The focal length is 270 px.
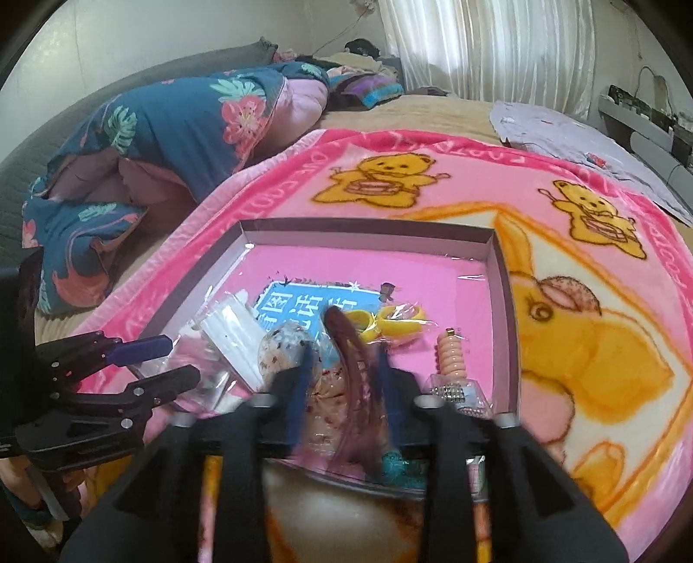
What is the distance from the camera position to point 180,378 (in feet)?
0.46

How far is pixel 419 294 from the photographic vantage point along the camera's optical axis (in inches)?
9.02

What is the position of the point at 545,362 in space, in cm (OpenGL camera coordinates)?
(16.2, -6.2, -16.1)

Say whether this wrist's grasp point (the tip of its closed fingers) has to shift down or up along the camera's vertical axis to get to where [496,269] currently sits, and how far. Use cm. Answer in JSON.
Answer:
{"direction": "up", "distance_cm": 5.0}

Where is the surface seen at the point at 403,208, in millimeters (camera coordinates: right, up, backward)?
(78, 100, -333)

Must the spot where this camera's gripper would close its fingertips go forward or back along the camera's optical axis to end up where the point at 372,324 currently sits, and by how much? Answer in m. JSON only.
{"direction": "forward", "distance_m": 0.054}

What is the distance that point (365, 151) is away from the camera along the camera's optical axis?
50.7cm

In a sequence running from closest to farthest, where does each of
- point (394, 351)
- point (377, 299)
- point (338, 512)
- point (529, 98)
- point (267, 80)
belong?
point (338, 512) → point (394, 351) → point (377, 299) → point (267, 80) → point (529, 98)

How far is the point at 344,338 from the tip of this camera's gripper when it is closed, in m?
0.01

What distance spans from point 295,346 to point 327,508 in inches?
4.43

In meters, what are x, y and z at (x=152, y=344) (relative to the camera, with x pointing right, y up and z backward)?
(-0.153, -0.048, -0.168)

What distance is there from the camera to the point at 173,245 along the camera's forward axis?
1.243ft

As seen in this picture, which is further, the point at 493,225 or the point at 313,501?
the point at 493,225

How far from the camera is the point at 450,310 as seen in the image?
0.21 m

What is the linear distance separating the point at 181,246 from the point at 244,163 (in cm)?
25.1

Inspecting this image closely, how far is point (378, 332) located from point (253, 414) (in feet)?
0.40

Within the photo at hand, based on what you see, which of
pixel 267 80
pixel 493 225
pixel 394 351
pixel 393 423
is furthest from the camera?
pixel 267 80

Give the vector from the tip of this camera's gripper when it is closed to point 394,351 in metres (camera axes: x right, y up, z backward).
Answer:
(0.037, -0.014, -0.065)

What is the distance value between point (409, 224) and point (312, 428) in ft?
0.67

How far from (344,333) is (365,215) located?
9.22 inches

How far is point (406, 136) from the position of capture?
50.0 centimetres

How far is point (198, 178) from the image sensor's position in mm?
402

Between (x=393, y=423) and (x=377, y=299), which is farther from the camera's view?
(x=377, y=299)

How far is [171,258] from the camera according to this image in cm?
36.4

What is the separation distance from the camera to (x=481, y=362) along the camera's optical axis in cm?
17.2

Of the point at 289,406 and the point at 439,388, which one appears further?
the point at 439,388

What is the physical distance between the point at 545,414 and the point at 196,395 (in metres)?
0.27
